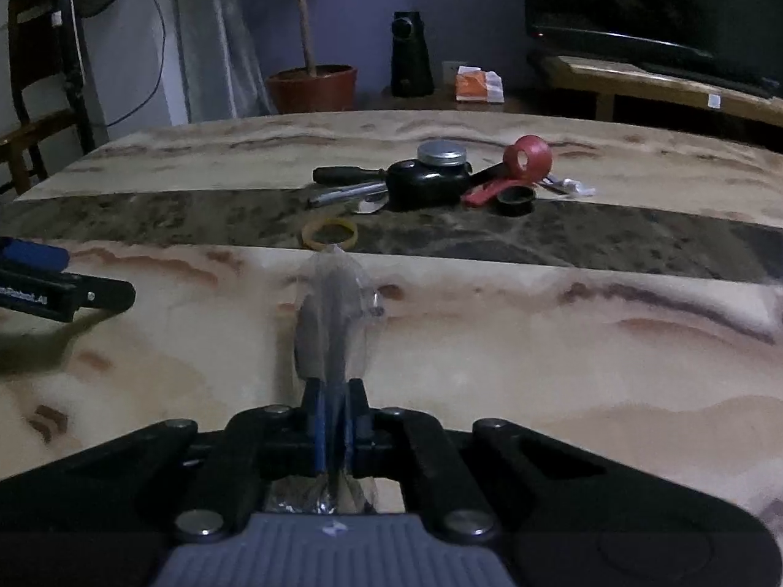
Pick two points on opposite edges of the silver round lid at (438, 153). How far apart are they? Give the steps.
True size ≈ 3.7 cm
Edges: (417, 153), (466, 153)
Size in the image = 466 - 417 = 49 px
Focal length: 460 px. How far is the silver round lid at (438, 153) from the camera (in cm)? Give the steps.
Depth = focal length × true size / size in the image = 460 × 3.7 / 49 = 34.7 cm
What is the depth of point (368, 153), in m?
0.462
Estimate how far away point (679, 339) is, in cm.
19.1
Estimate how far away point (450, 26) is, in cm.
127.7
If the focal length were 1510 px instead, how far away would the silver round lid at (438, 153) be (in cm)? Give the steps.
Depth = focal length × true size / size in the image = 1510 × 3.7 / 49 = 114.0 cm
